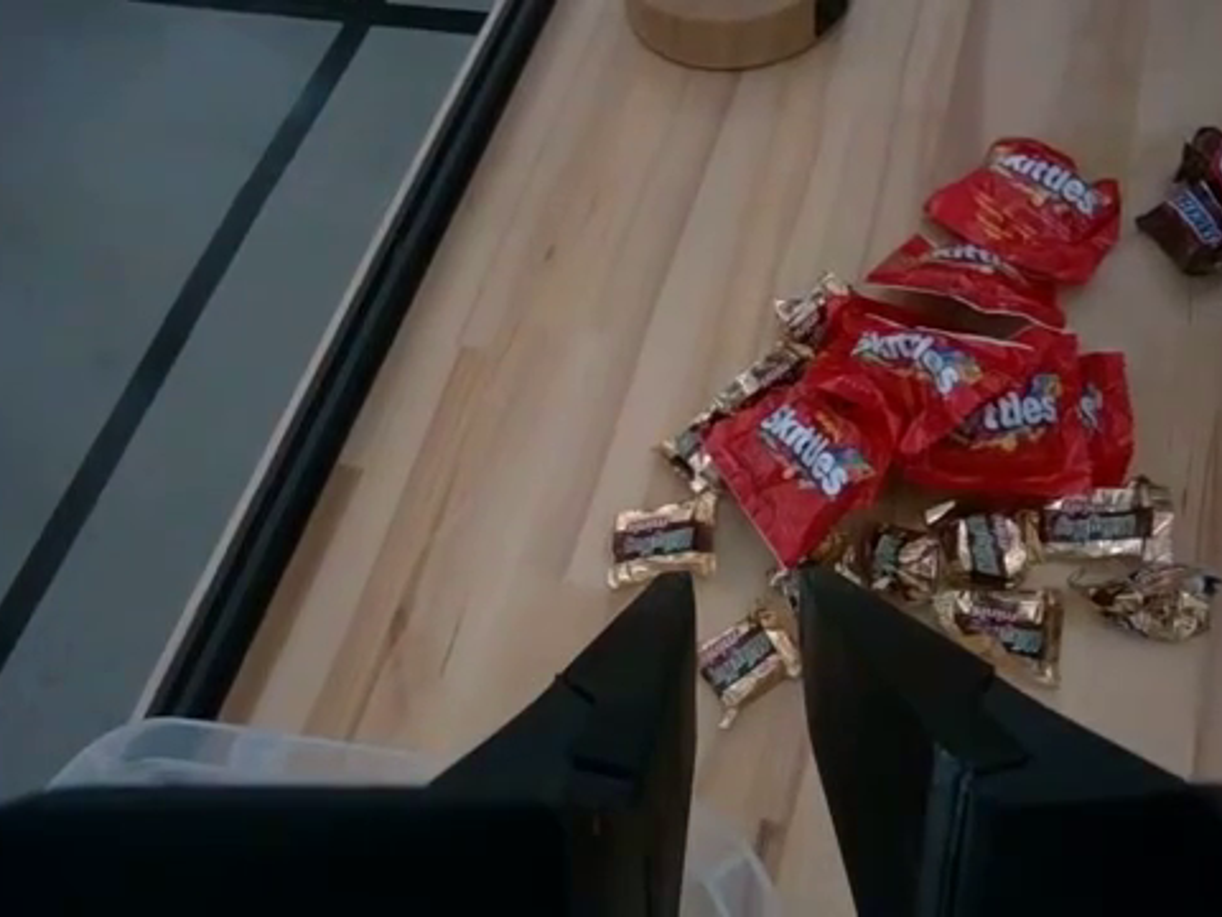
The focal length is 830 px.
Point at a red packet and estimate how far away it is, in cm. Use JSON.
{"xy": [1024, 207], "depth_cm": 39.0}
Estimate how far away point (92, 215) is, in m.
1.731
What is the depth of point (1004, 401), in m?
0.318
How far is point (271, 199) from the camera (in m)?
1.666
